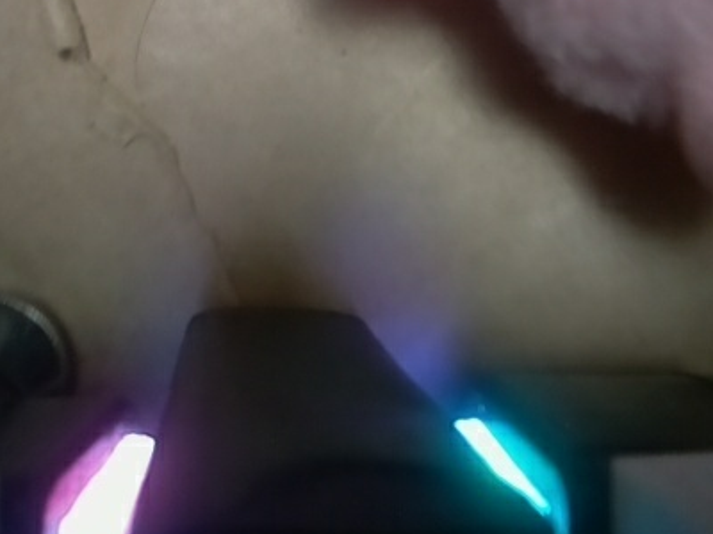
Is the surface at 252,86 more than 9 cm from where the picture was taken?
No.
